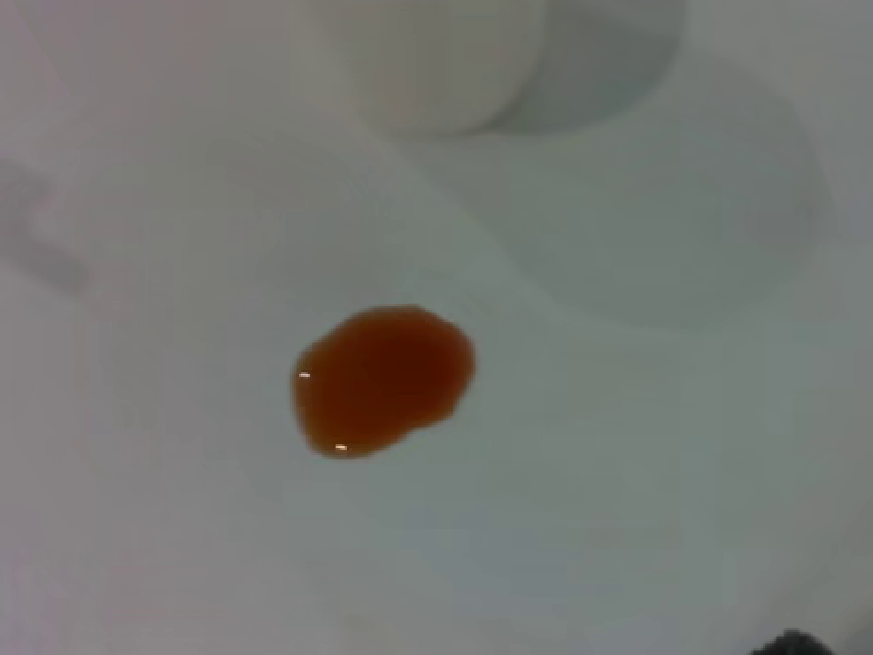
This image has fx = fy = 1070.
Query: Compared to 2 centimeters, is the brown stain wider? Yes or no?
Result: Yes
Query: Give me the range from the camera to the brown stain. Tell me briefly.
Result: Depth: 23.4 centimeters.
